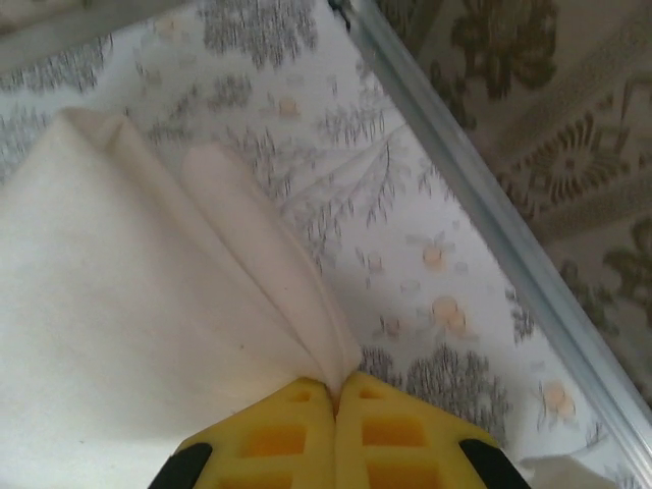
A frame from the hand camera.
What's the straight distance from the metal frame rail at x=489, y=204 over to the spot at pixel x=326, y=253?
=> Approximately 3.2 in.
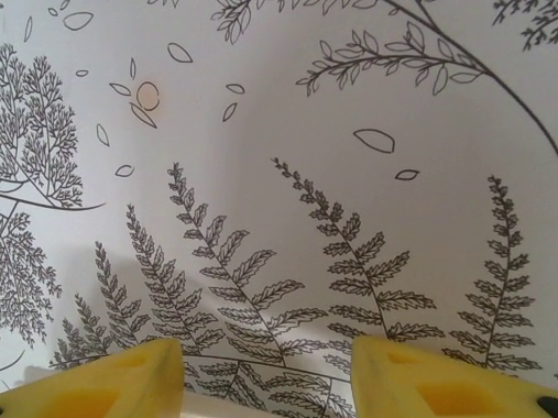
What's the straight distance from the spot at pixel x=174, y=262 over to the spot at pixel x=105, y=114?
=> Approximately 1.8 in.
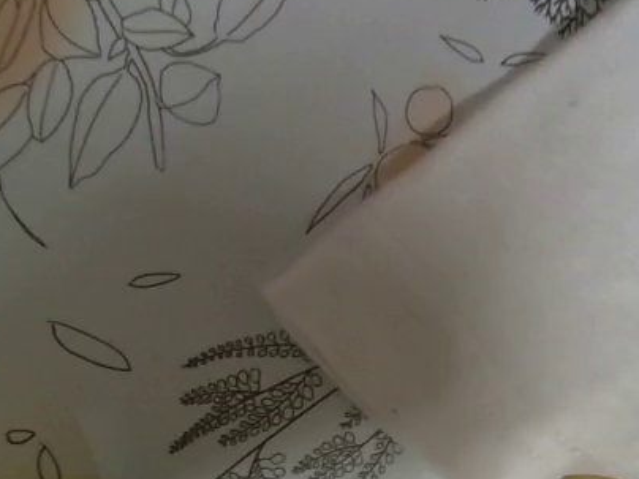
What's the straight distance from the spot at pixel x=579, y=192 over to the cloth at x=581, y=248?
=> Approximately 0.4 in.
